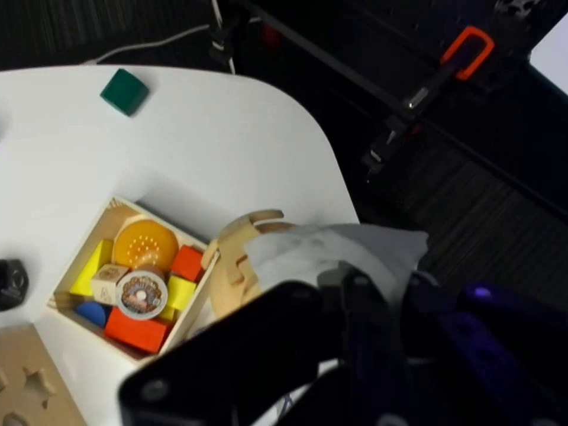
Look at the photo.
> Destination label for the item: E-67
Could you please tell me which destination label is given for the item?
The label is E-67.
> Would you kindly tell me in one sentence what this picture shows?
A dark gripper reaches over a white table that holds a wooden box of colourful blocks and other small items.
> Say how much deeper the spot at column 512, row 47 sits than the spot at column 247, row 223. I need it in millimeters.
104 millimetres
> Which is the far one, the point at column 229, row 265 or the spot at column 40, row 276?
The spot at column 40, row 276
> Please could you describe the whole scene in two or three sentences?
A white table with a rounded corner holds a wooden box filled with red, yellow and blue blocks, along with a round lidded item and a dotted orange piece. A green block sits apart on the table, and a light brown board with a star-shaped cutout is at the lower left. A dark gripper with whitish material near its tip reaches in from below, and a clamp with an orange handle is visible in the dark area beyond the table.
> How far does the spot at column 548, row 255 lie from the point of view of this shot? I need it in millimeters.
1299 millimetres
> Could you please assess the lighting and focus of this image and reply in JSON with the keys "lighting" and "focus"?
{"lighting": "uneven, with a bright tabletop and very dark surroundings", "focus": "somewhat soft"}
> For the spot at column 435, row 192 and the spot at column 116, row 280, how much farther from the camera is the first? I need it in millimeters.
898 millimetres
